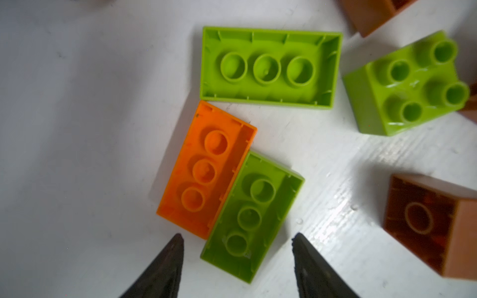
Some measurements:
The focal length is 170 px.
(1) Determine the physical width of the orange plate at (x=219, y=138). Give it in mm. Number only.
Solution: 32
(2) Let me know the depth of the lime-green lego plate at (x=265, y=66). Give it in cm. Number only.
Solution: 8.3
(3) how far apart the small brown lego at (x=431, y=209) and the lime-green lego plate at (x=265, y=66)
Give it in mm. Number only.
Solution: 93
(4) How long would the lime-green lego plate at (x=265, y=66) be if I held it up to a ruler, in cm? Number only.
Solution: 6.3
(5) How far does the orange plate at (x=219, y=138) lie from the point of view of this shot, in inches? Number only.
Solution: 3.6
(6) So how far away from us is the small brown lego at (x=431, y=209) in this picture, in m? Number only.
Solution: 0.071
